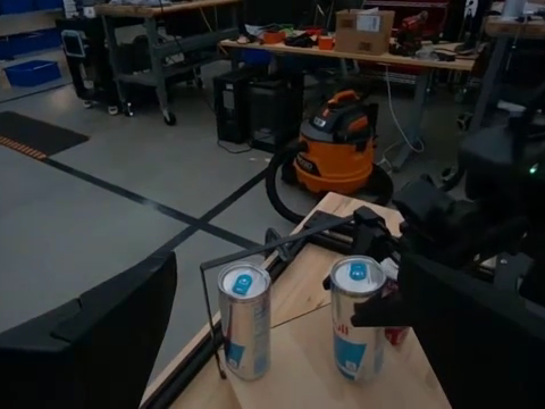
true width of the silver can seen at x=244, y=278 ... 4.8 centimeters.
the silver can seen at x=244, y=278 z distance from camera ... 37.0 centimeters.
